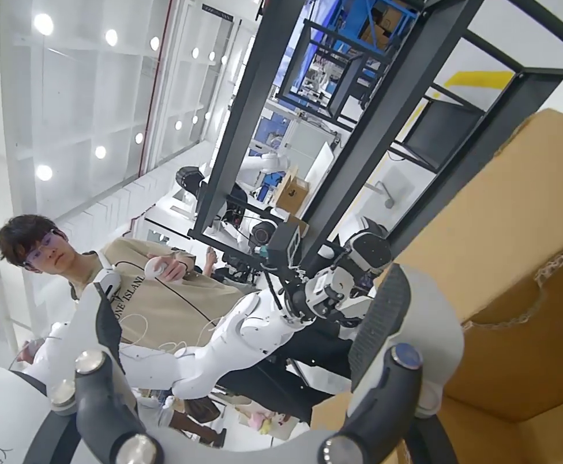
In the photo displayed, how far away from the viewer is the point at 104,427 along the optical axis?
0.185 ft

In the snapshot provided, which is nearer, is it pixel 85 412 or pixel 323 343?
pixel 85 412

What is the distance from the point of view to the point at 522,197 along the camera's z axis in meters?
0.21

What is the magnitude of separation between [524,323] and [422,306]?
195 mm

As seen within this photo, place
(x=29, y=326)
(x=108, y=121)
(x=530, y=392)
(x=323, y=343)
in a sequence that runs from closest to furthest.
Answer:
1. (x=530, y=392)
2. (x=323, y=343)
3. (x=29, y=326)
4. (x=108, y=121)

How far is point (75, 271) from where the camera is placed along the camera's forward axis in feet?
2.92

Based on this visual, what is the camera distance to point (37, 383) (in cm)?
36.2

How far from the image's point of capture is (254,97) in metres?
0.69

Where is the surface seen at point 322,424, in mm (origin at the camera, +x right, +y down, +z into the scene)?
(46, 217, 297)

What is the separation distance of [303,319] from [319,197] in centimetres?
60.1

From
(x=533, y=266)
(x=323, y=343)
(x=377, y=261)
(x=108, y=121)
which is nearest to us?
(x=533, y=266)

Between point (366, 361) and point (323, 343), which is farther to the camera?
point (323, 343)

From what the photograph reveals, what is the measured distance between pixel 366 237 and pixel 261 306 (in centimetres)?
22.0

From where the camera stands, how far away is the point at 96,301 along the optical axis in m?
0.09

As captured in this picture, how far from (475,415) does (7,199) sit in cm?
408.5

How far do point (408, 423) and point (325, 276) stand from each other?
352 mm

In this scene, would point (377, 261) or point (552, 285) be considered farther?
point (377, 261)

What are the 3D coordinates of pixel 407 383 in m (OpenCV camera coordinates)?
(0.030, 0.037, 0.067)

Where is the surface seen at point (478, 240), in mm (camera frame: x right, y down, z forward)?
(157, 8, 233)

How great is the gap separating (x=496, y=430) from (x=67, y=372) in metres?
0.36

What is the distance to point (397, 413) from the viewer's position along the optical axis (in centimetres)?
6.2

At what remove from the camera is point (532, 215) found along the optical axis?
0.652 ft

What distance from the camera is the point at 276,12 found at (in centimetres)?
57.1
